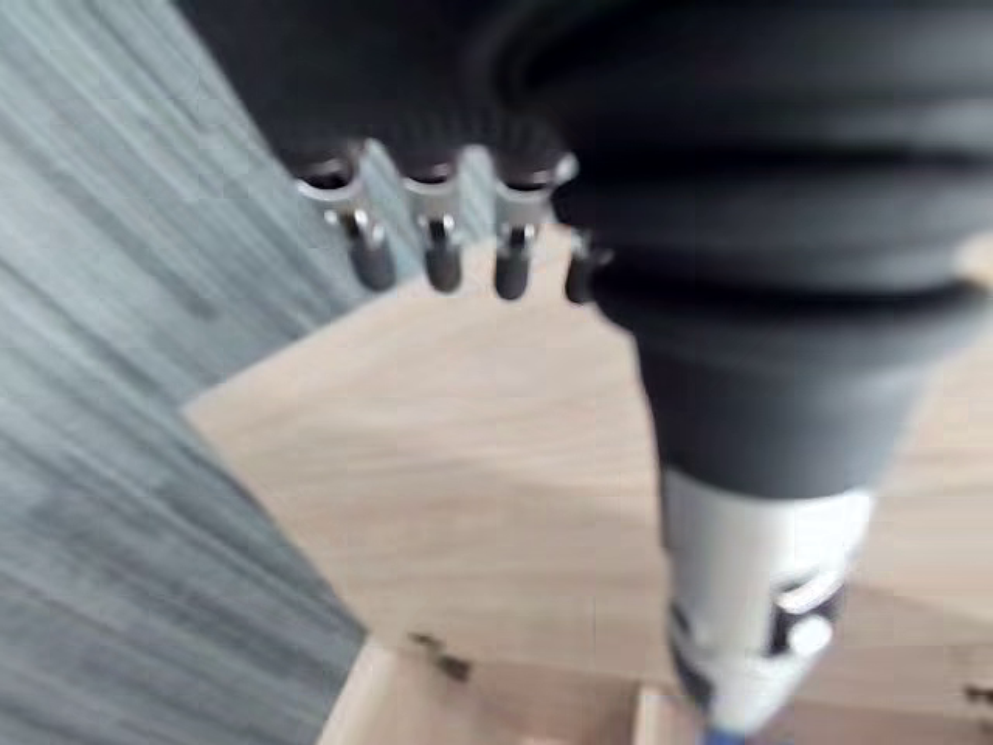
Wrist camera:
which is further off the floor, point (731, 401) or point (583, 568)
Of point (731, 401) and point (583, 568), point (731, 401) is higher.

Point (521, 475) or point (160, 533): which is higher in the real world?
The one that's higher is point (521, 475).

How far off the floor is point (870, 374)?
Relative to the floor, the height of point (870, 374) is 66.2 centimeters.

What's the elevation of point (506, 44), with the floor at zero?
Point (506, 44) is 64.3 centimeters above the floor.

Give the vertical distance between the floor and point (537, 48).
Point (537, 48) is 64.5 centimeters above the floor.

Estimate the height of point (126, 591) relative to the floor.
Relative to the floor, the height of point (126, 591) is 0.0 centimeters.

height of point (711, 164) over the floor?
Point (711, 164) is 65.5 centimeters above the floor.

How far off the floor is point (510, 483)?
Measured up from the floor, point (510, 483) is at 44.5 centimeters.

